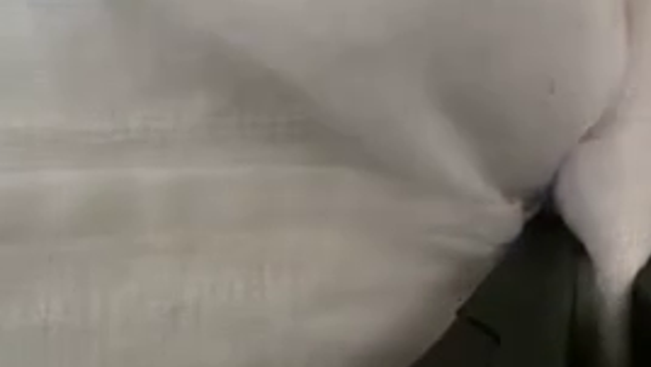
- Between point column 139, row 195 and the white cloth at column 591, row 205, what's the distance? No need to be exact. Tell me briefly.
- 54 mm
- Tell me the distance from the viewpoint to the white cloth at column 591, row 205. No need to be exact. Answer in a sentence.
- That's 92 mm.
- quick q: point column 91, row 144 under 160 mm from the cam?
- yes
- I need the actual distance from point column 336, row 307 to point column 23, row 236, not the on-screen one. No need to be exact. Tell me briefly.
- Roughly 36 mm.
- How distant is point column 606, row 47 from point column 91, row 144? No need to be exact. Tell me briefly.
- Somewhere around 65 mm.
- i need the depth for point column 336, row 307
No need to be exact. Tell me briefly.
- About 100 mm.
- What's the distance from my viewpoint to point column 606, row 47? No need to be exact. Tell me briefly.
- Around 98 mm.
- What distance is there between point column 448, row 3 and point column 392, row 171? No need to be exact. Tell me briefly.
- 23 mm
